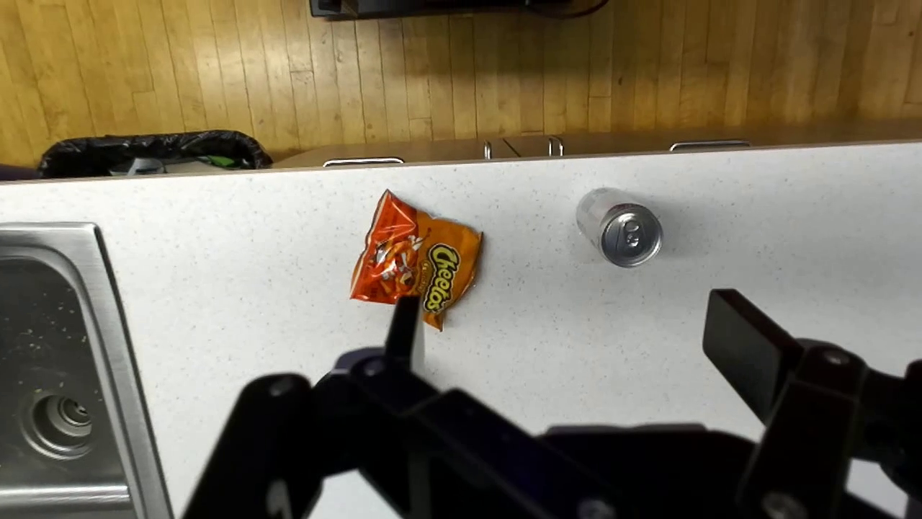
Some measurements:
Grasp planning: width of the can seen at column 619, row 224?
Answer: 55 millimetres
